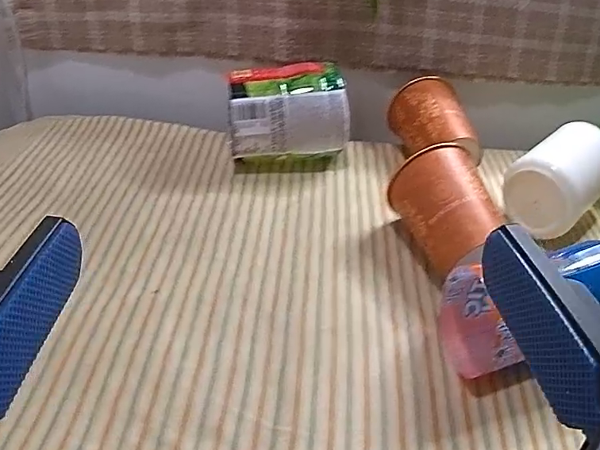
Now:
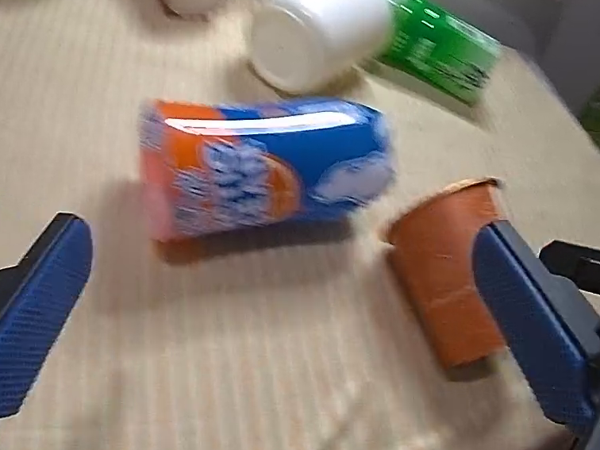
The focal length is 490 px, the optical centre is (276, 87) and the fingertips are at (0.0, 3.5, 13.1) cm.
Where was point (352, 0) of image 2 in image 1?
[587, 149]
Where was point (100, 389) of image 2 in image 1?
out of view
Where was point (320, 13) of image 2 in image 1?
[564, 167]
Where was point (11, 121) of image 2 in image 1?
[313, 292]
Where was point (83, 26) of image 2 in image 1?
[356, 201]
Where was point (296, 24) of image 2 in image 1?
[547, 179]
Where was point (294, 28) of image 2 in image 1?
[546, 183]
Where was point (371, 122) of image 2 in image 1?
out of view
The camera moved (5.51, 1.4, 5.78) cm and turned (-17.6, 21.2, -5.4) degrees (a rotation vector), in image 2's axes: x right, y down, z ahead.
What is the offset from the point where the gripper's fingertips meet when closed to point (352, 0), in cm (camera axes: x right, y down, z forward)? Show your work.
In image 1: (587, 149)
Lens distortion: too large to triangulate
Depth by eye ≈ 34.6 cm
Right of the camera = (x − centre x) × depth / focal length = (352 − 276) × 34.6 / 490 = 5.4 cm
Down from the camera = (y − centre y) × depth / focal length = (0 − 87) × 34.6 / 490 = -6.1 cm
Offset = (right, down, depth) − fingertips = (5.4, -6.1, 34.6) − (0.0, 3.5, 13.1) = (5.4, -9.6, 21.5) cm
Between the fingers? no
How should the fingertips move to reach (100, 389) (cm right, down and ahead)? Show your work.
In image 1: out of view, so can't triangulate
Depth by eye ≈ 16.4 cm
Right of the camera ≈ -7.3 cm
Down from the camera ≈ 12.5 cm
Offset = (right, down, depth) − fingertips = (-7.3, 12.5, 16.4) − (0.0, 3.5, 13.1) = (-7.3, 9.0, 3.3) cm
Between the fingers? no
